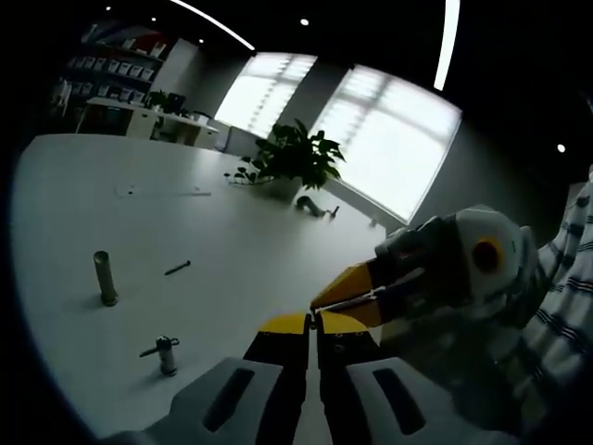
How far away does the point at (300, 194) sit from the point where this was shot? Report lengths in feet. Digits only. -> 3.9
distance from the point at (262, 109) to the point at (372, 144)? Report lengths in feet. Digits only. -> 6.8
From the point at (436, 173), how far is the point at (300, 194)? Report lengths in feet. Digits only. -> 6.2
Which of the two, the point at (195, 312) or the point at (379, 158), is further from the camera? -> point at (379, 158)
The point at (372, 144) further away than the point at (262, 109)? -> No.
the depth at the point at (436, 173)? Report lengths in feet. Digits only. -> 6.6
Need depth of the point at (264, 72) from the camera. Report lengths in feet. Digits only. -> 9.6
